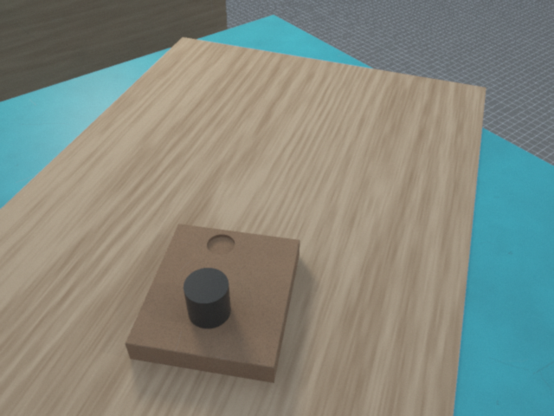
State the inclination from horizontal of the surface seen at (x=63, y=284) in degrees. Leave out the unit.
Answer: 0
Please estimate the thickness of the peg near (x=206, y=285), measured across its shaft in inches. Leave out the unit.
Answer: 1.1
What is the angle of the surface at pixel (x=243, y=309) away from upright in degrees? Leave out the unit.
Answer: 90
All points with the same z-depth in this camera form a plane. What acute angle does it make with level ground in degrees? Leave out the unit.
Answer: 47
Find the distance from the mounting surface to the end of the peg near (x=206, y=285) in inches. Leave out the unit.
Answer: 1.1
